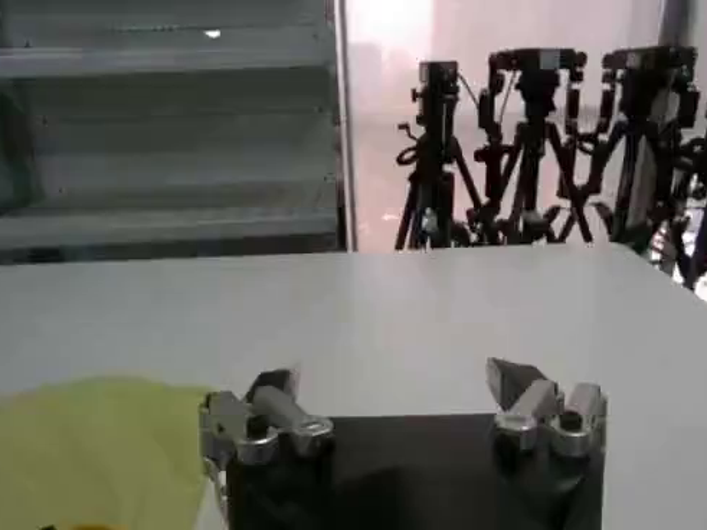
Looking at the clothes at (59, 455) and pixel (604, 30), the one further back is pixel (604, 30).
The image puts pixel (477, 74) at a depth of 1.5 m.
Of pixel (435, 267) and pixel (235, 120), the camera is farther from pixel (235, 120).
As the crow flies, the clothes at (59, 455) to pixel (435, 267) is 0.5 m.
In the real scene, pixel (477, 74) and pixel (604, 30) are separated by 0.5 m, point to point.
The depth of pixel (619, 396) is 0.4 m.
Looking through the camera, pixel (596, 157) is about 1.3 m away.
From the look of it, pixel (74, 92) is 1.4 m from the camera.
